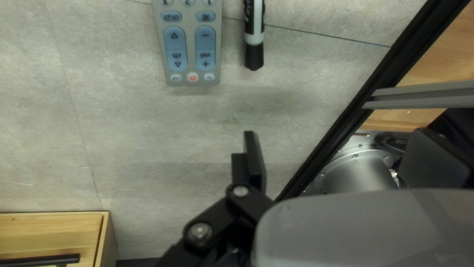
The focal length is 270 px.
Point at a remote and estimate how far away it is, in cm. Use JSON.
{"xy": [190, 44], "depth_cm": 20.2}
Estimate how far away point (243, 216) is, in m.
0.099
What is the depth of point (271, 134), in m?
0.336
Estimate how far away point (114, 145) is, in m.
0.314
